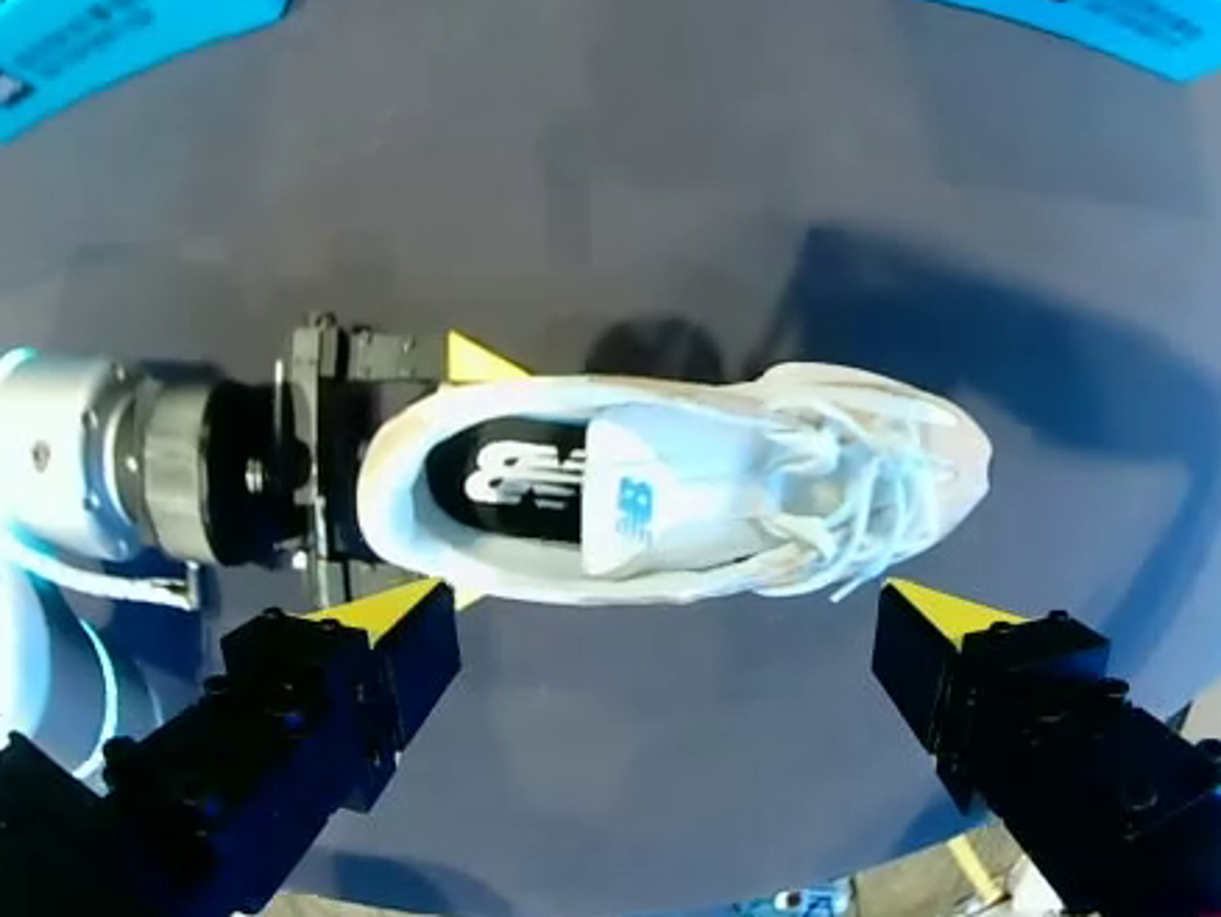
**Given a maximum jaw aperture of 10cm, is the tongue too wide to be grasped between the jaws? Write 1 for yes and 0 for no.**
0

**Taking the white sneaker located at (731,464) as the reference point, is the dark insole to the right or to the left in the picture?**
left

**Is the white sneaker skinnier than 5cm? Write 1 for yes and 0 for no.**
0

